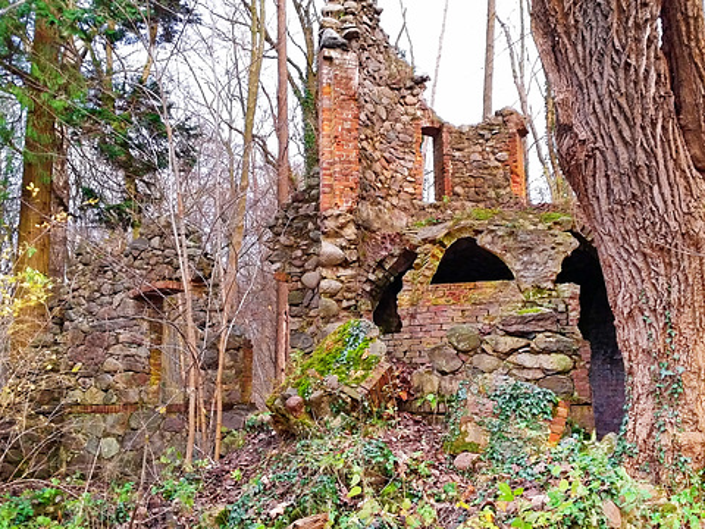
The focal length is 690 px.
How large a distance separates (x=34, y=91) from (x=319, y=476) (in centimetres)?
940

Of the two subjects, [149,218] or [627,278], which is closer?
[627,278]

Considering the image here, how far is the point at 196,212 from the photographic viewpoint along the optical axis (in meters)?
12.3

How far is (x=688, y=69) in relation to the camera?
456cm

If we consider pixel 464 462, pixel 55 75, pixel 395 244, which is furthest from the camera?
pixel 55 75

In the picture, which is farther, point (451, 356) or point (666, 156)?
point (451, 356)

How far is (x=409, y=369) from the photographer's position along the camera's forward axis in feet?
24.3

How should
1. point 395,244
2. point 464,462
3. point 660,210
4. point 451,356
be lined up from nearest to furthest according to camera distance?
1. point 660,210
2. point 464,462
3. point 451,356
4. point 395,244

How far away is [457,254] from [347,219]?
7.05 feet

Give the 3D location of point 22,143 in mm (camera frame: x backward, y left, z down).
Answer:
(-12057, 5721, -2103)

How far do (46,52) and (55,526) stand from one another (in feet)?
28.4

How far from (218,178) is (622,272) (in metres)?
6.71

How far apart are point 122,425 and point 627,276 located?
7.95 m

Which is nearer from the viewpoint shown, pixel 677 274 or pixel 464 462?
pixel 677 274

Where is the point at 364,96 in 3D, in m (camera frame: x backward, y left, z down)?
(-10.24, -0.19, -2.49)

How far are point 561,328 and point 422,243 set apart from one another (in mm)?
2929

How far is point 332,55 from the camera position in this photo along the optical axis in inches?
391

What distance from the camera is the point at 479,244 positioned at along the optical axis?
9478 millimetres

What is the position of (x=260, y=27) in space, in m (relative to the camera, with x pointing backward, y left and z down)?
(-15.01, 1.99, -5.14)

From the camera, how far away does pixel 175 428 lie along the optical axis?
9827 mm

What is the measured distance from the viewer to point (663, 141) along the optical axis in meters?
4.42

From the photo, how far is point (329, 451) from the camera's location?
560 cm

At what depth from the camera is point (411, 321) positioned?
8.19 metres
